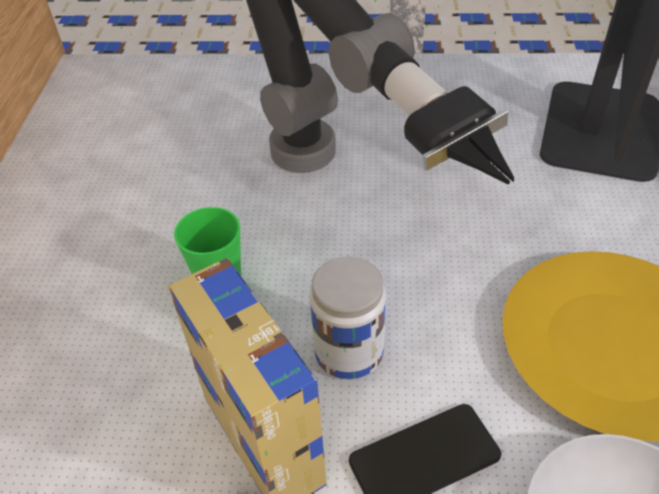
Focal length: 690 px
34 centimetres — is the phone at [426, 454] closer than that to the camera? No.
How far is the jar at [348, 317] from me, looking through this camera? 70.8 centimetres, roughly.
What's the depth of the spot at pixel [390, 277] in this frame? Looks like 89.9 centimetres.
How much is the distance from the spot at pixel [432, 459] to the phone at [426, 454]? Around 0.7 centimetres.
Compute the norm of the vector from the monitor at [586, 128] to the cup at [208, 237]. Around 60.6 centimetres.
